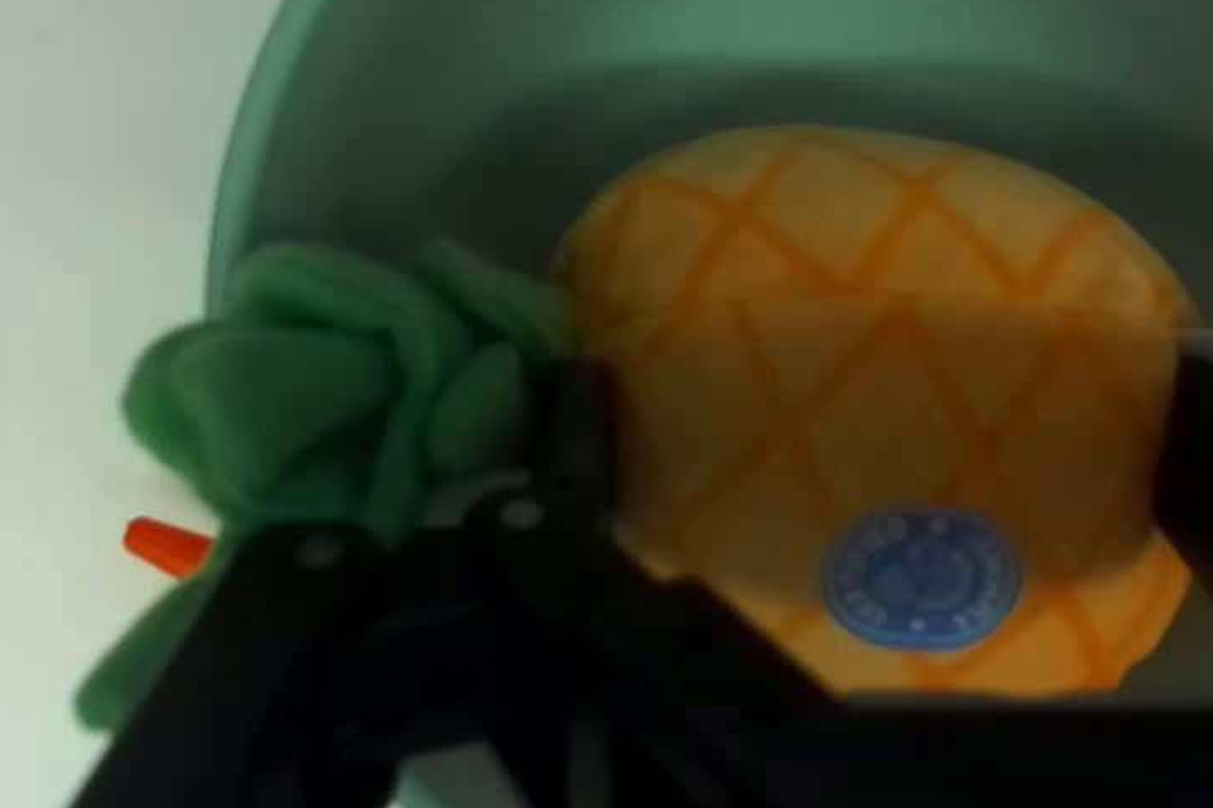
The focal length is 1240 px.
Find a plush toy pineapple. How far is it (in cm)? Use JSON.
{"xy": [882, 322], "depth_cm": 14.6}
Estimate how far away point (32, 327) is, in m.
0.232
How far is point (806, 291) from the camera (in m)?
0.147
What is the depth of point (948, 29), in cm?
20.1
